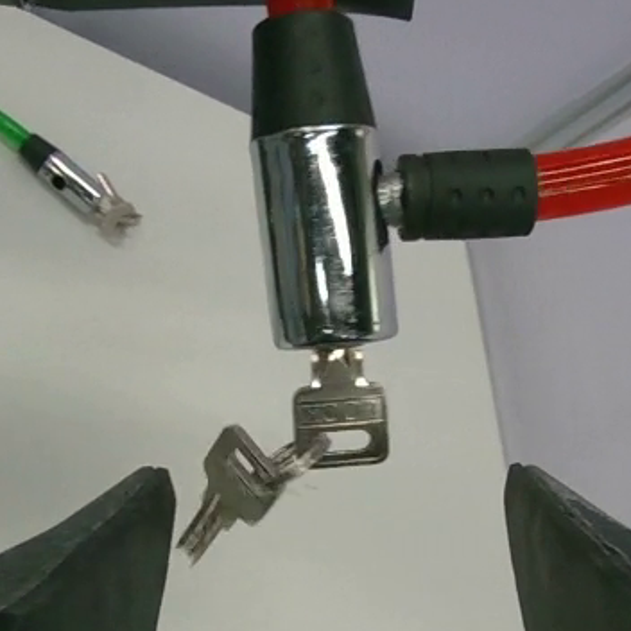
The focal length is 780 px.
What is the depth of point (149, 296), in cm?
53.3
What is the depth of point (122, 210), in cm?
53.1
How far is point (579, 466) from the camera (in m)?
0.711
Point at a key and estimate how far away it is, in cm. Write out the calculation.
Location: (337, 404)
Edge pixels: (292, 411), (383, 404)
Size in the image = √((383 - 292)² + (411 - 404)²) = 91 px
Physical size ≈ 1.6 cm
Distance = focal length × physical size / size in the image = 780 × 1.6 / 91 = 13.7 cm
